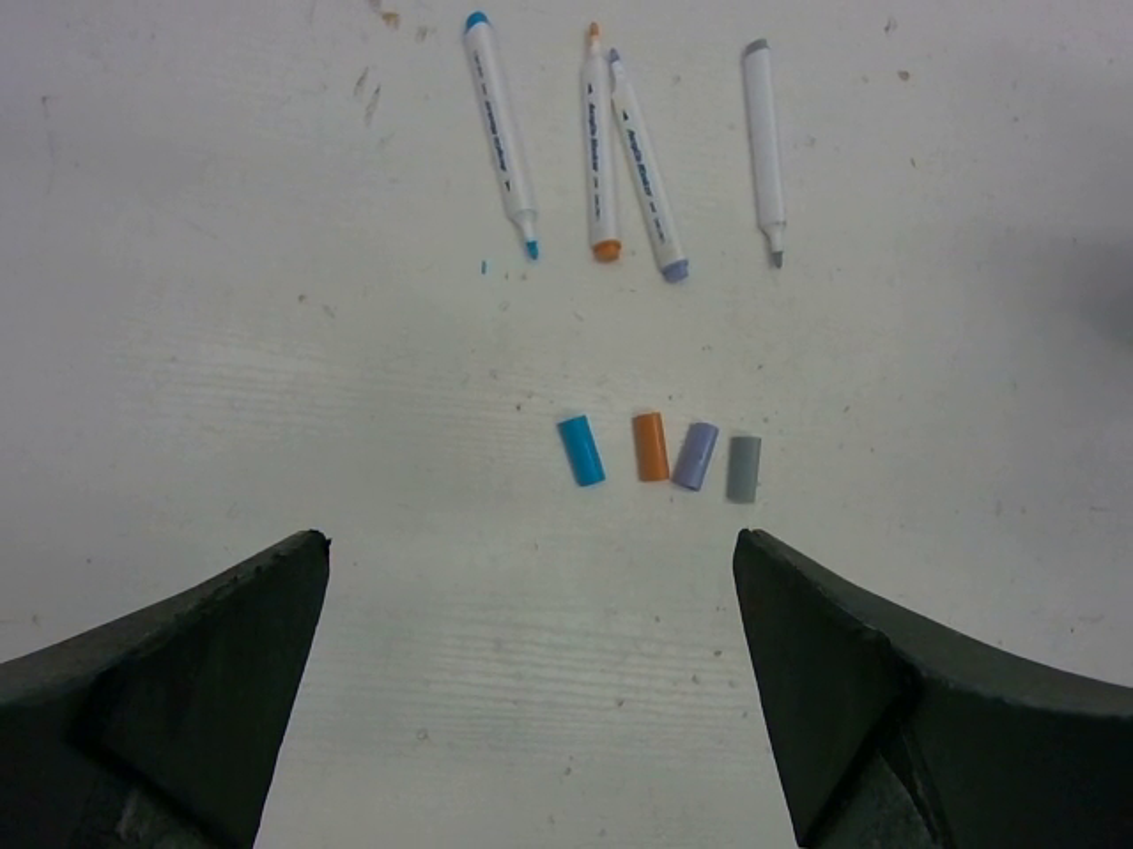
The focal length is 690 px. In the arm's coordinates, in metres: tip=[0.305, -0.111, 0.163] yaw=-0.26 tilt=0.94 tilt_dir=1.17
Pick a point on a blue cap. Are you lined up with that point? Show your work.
Blue cap: pixel (576, 434)
Going straight down, the gripper lands at: (486, 514)
Gap right in the picture ~ 0.038 m
Gap up in the picture ~ 0.035 m
Picture right, in the arm's axes = (cos(yaw), sin(yaw)) = (cos(-0.26), sin(-0.26)) = (0.966, -0.257)
Picture up, in the arm's axes = (-sin(yaw), cos(yaw)) = (0.257, 0.966)
Move = gap right * picture right + gap up * picture up = 0.038 * (0.966, -0.257) + 0.035 * (0.257, 0.966) = (0.046, 0.024) m
New position = tip + move = (0.305, -0.111) + (0.046, 0.024) = (0.351, -0.087) m
Distance to move = sqrt(0.046**2 + 0.024**2) = 0.052 m
Lined up (within 0.02 m)? 0.052 >= 0.02, so no
